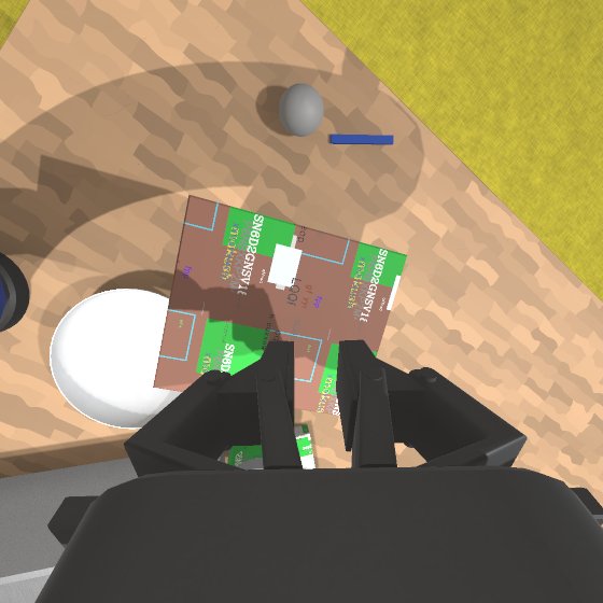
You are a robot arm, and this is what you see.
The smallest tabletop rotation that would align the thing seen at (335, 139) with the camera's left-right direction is 2 deg.
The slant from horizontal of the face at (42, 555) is 90 deg.
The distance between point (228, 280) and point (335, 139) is 25.1 cm.
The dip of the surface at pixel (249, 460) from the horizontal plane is 90 deg.
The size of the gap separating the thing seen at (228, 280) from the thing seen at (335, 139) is 10.9 cm.
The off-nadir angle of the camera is 14 deg.
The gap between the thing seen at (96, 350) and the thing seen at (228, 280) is 1.7 cm.
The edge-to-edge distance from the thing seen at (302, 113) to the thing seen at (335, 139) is 1.9 cm.
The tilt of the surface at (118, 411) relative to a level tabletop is 59 deg.
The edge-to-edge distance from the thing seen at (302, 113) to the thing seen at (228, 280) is 9.9 cm.
